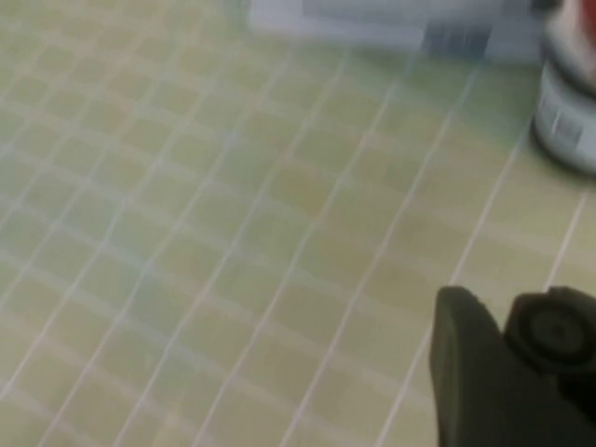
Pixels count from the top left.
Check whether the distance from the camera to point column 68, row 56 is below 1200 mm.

yes

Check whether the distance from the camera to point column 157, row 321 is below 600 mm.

yes

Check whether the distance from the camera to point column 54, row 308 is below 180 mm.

no

